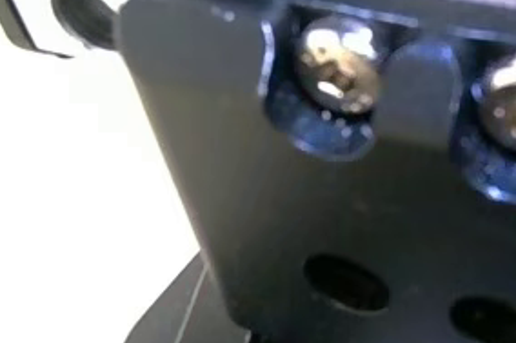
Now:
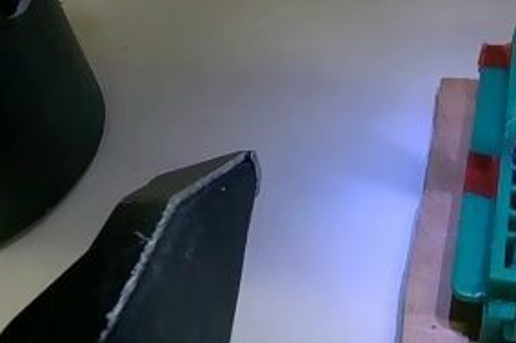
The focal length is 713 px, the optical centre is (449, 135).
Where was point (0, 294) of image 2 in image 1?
out of view
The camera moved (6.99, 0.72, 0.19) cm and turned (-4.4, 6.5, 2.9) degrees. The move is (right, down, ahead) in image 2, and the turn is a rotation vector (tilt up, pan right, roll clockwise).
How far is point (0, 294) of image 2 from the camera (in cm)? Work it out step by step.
Match in image 1: out of view, so can't triangulate
Depth by eye ≈ 9.5 cm
